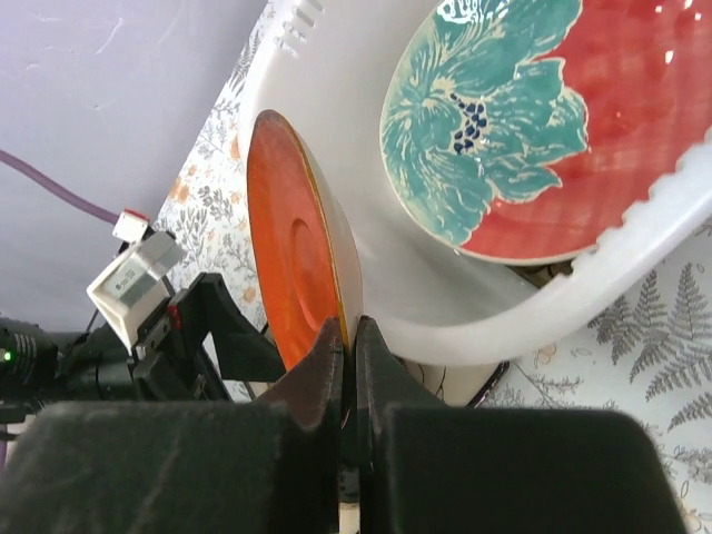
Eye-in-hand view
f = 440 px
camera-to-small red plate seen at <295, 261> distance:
0.184 meters.
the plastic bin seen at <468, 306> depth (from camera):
0.312 meters.
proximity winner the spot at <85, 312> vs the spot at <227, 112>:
The spot at <227, 112>.
